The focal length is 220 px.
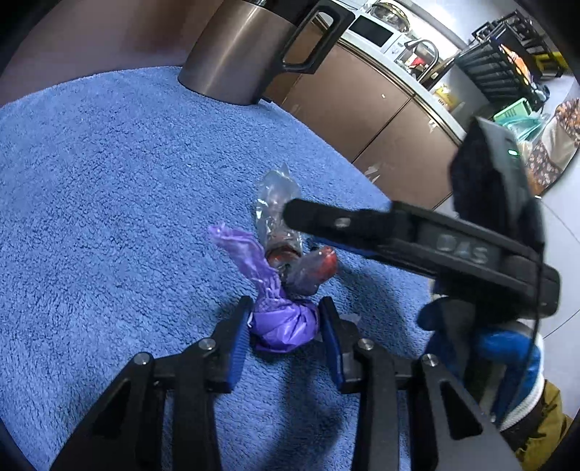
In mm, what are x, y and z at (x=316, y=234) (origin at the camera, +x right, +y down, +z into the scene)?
(16, -5, 116)

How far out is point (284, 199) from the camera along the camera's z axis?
0.155m

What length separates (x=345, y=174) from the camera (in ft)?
1.106

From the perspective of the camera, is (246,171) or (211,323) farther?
(246,171)

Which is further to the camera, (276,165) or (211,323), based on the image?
(276,165)

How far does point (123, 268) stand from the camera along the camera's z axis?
0.315ft

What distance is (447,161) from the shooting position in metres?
0.767

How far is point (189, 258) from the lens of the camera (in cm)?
12.3

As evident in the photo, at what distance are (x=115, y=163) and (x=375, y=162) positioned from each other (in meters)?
1.022

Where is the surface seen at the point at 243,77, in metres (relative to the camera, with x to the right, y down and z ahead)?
(-0.065, -0.249, 0.261)

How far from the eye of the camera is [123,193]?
11.8cm

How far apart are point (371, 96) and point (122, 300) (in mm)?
1049

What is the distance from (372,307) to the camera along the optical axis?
0.185 metres

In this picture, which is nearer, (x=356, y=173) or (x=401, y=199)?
(x=356, y=173)

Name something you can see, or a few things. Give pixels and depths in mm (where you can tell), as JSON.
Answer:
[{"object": "clear wrapper", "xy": [275, 210]}, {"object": "crumpled purple plastic bag", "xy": [285, 332], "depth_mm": 99}, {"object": "fluffy blue mat", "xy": [108, 180], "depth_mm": 115}, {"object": "black handle", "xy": [334, 45]}]

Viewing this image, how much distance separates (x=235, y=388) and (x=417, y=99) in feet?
3.528

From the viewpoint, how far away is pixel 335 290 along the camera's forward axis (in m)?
0.171

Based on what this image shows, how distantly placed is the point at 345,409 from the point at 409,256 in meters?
0.110
